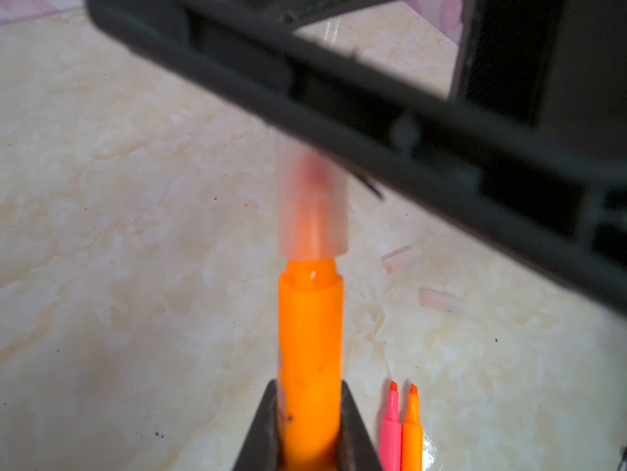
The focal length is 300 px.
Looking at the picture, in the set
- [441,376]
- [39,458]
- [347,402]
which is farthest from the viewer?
[441,376]

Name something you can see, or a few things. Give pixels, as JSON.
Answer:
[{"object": "clear cap", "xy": [313, 205]}]

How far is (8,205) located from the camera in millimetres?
249

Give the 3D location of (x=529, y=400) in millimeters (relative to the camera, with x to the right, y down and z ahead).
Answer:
(186, 132, 267)

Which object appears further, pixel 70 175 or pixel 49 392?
pixel 70 175

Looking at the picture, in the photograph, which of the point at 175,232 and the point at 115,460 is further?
the point at 175,232

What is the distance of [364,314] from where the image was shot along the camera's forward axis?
27.1cm

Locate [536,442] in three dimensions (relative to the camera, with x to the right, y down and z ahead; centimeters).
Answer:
(18.1, 15.6, 25.3)

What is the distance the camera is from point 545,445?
0.254 m

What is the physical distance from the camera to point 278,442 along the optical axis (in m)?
0.067

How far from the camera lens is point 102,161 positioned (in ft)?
0.932

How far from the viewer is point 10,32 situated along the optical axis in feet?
1.083

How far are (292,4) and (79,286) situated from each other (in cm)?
26.3

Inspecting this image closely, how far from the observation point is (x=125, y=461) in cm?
19.6

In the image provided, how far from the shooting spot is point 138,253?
0.254 m

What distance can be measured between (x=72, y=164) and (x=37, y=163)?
0.094 feet

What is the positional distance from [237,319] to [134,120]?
23.0 cm
